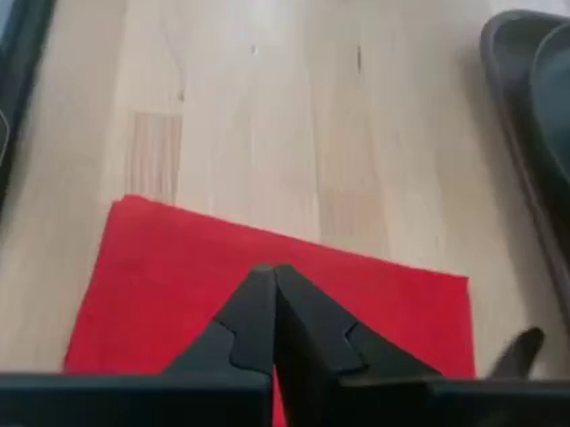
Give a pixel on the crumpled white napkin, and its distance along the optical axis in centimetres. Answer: I don't see a crumpled white napkin.
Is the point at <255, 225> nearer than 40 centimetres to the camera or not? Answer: Yes
